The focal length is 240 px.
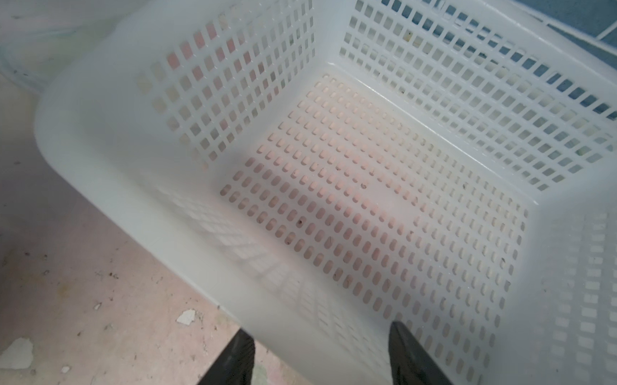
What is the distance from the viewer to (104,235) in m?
0.190

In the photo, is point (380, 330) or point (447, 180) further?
point (447, 180)

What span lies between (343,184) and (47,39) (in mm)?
312

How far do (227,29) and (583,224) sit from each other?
314 mm

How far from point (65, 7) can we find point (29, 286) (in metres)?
0.260

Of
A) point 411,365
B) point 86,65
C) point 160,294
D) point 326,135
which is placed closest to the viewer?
point 411,365

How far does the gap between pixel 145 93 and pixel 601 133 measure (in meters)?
0.323

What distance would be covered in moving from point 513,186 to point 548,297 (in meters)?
0.110

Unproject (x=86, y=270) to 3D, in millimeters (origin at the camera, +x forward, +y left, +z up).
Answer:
(181, 161, -53)

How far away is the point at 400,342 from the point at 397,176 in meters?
0.179

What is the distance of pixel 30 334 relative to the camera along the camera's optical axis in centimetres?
16.5

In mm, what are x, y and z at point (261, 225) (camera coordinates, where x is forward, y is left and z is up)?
(199, 38, -26)

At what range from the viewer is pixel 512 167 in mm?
244

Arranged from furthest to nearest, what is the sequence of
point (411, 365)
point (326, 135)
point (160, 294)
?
point (326, 135), point (160, 294), point (411, 365)

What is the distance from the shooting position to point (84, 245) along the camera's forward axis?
186 millimetres

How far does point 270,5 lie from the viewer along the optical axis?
0.169 meters

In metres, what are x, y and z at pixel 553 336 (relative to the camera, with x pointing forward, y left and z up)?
(0.168, -0.180, -0.099)

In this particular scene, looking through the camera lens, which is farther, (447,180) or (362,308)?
(447,180)

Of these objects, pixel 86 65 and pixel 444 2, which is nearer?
pixel 86 65

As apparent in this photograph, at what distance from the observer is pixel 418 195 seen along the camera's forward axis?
0.765 feet

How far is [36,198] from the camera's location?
19.5 centimetres

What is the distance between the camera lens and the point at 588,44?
0.970 ft

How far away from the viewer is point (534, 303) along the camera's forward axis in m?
0.195
